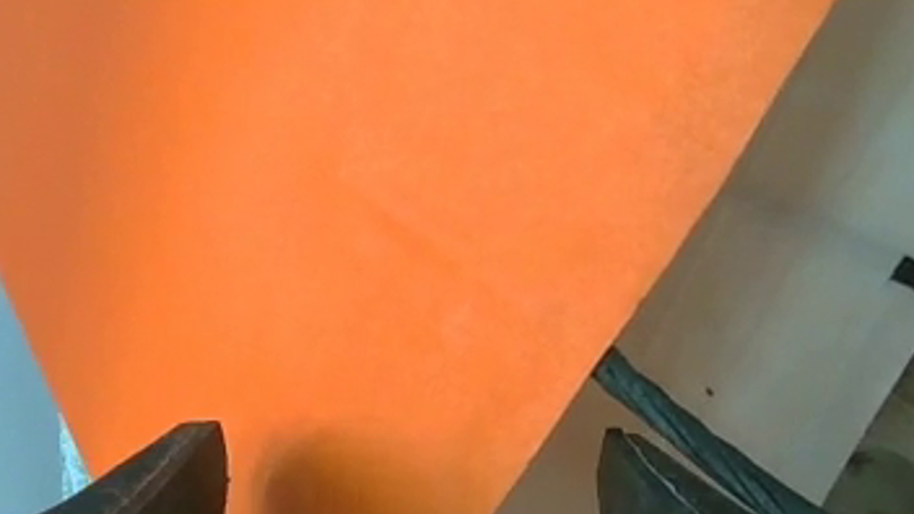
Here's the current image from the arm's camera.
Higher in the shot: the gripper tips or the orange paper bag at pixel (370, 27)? the orange paper bag at pixel (370, 27)
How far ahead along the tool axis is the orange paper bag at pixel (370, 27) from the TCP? 54 millimetres
